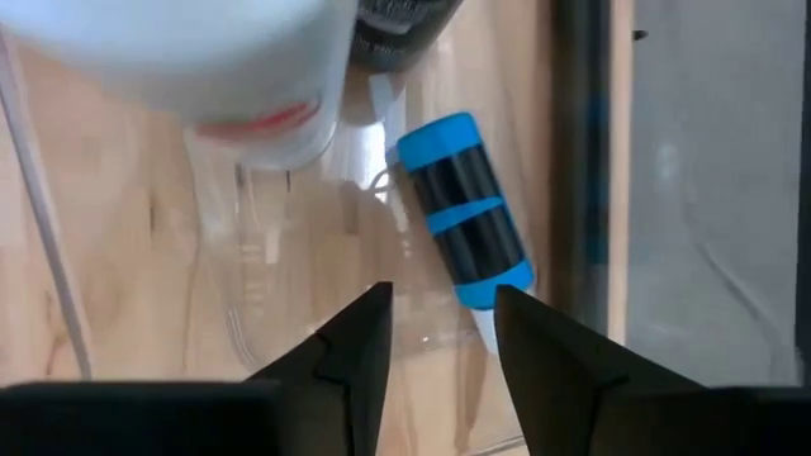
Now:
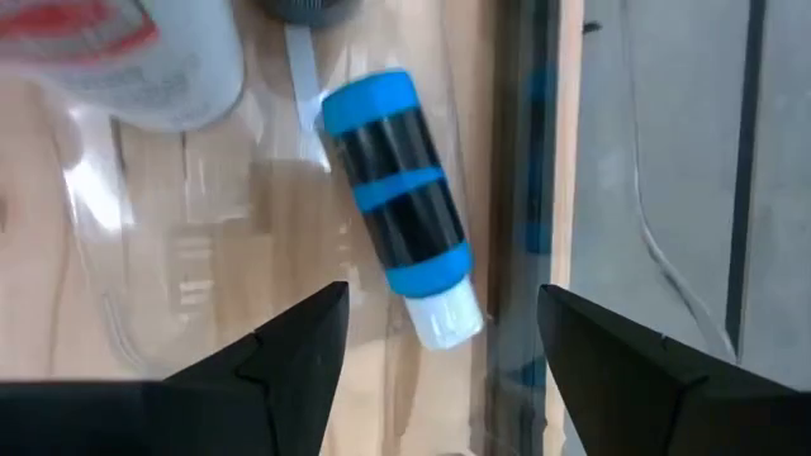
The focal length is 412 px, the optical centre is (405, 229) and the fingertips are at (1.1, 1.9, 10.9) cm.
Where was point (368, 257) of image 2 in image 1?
[438, 274]
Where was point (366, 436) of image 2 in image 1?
[443, 434]
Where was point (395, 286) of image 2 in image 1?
[464, 300]
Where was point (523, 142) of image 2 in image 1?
[581, 162]
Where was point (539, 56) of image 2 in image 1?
[593, 88]
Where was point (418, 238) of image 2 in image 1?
[484, 258]
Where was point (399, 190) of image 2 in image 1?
[466, 217]
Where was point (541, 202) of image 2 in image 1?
[599, 216]
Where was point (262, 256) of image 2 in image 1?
[351, 267]
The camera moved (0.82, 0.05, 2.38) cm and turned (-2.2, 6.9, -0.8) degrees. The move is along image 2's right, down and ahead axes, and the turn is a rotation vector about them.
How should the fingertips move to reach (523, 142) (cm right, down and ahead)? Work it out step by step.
Same point in image 1: (581, 162)
Lens distortion: small
Corrected for the turn = (581, 162) rotated by (2.2, -6.9, 0.8) degrees = (527, 151)
Parallax in y = 151 − 142 = 9 px, too small to triangulate
Depth ≈ 18.0 cm
Right of the camera = (x − centre x) × depth ÷ focal length = (523 − 405) × 18.0 ÷ 412 = 5.2 cm
Down from the camera = (y − centre y) × depth ÷ focal length = (142 − 229) × 18.0 ÷ 412 = -3.8 cm
Offset = (right, down, depth) − fingertips = (5.2, -3.8, 18.0) − (1.1, 1.9, 10.9) = (4.1, -5.7, 7.1) cm
Between the fingers? no
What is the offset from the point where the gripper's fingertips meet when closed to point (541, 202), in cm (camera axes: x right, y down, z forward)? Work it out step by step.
Same point in image 1: (599, 216)
Lens distortion: small
Corrected for the turn = (599, 216) rotated by (2.2, -6.9, 0.8) degrees = (542, 203)
Parallax in x = 542 − 541 = 1 px, too small to triangulate
Depth ≈ 17.9 cm
Right of the camera = (x − centre x) × depth ÷ focal length = (541 − 405) × 17.9 ÷ 412 = 5.9 cm
Down from the camera = (y − centre y) × depth ÷ focal length = (202 − 229) × 17.9 ÷ 412 = -1.2 cm
Offset = (right, down, depth) − fingertips = (5.9, -1.2, 17.9) − (1.1, 1.9, 10.9) = (4.8, -3.1, 7.0) cm
Between the fingers? no
